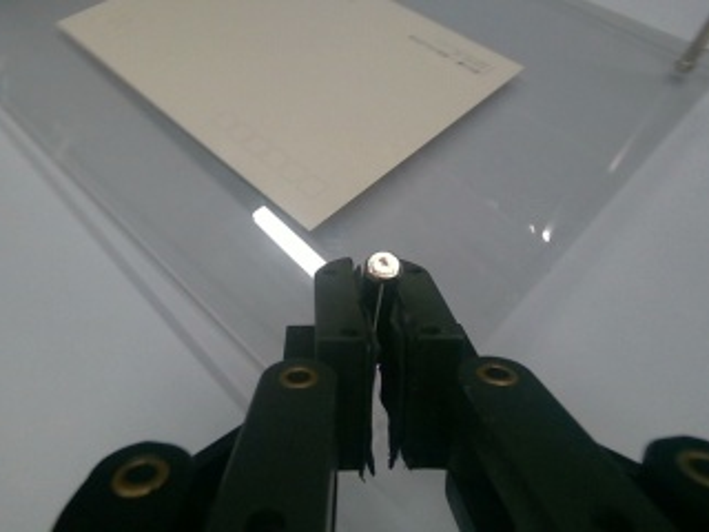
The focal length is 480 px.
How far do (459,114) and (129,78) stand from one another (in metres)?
0.155

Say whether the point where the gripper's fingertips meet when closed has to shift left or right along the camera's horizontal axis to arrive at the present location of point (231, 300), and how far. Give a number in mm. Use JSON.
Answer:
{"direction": "left", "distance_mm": 44}

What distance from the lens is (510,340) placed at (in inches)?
6.32

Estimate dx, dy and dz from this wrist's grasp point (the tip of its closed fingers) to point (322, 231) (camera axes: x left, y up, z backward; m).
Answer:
(0.014, 0.020, -0.071)

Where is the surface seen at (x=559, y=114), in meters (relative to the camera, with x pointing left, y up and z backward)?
(-0.093, 0.069, -0.225)

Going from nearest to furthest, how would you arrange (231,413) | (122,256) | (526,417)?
1. (526,417)
2. (231,413)
3. (122,256)

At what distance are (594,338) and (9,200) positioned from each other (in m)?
0.218

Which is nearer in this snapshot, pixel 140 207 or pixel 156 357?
pixel 156 357

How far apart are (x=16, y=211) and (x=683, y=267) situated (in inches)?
9.75

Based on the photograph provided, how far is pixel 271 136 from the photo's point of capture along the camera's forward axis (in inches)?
8.14

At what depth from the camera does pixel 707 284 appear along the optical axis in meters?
0.175

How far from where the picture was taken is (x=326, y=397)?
0.066 metres

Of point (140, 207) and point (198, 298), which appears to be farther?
point (140, 207)

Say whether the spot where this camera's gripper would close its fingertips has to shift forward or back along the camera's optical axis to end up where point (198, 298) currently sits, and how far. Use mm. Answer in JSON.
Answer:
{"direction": "forward", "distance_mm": 48}

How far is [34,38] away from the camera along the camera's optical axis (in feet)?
0.763

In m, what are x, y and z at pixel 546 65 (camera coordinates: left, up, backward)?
(-0.094, 0.099, -0.243)

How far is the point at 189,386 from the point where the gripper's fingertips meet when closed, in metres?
0.068

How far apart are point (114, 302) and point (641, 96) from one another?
0.245 m

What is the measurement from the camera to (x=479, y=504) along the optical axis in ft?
0.216

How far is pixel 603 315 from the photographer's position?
0.166 metres

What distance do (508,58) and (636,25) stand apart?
75 millimetres

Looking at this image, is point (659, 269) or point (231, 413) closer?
point (231, 413)

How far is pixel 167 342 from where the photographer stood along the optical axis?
151 millimetres

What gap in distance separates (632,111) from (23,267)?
0.261m

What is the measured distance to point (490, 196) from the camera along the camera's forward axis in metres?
0.197

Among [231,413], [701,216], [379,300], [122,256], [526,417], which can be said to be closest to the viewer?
[526,417]

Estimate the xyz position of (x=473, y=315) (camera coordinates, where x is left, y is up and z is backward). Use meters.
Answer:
(-0.040, -0.017, -0.166)
